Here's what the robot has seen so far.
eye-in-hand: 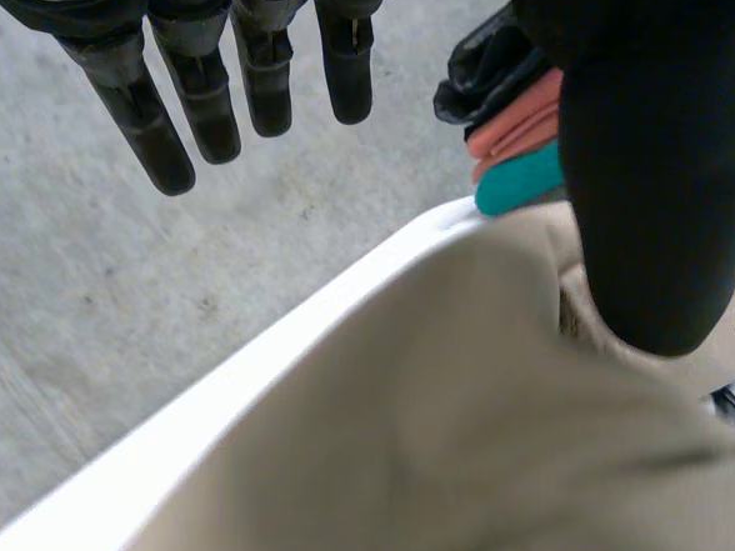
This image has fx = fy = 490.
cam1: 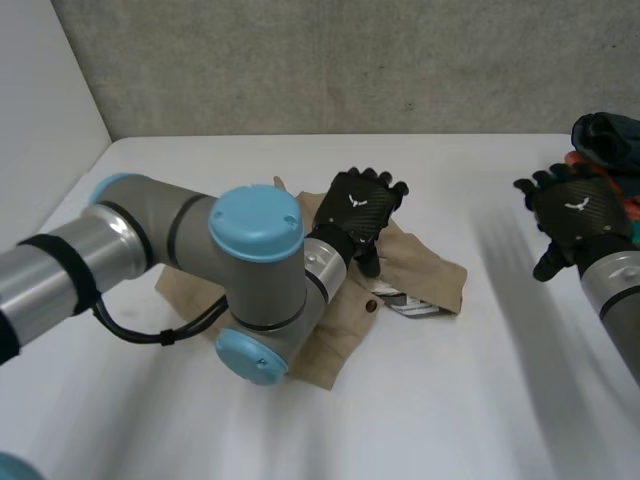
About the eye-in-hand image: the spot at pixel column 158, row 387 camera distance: 22.7 in
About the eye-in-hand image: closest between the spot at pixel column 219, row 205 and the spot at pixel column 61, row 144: the spot at pixel column 61, row 144
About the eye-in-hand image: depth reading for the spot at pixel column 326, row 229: 29.7 in
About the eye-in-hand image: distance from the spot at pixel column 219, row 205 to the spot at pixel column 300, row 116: 7.9 in
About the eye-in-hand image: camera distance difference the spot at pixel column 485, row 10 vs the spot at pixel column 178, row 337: 19.2 in
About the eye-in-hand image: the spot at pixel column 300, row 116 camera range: 29.5 in
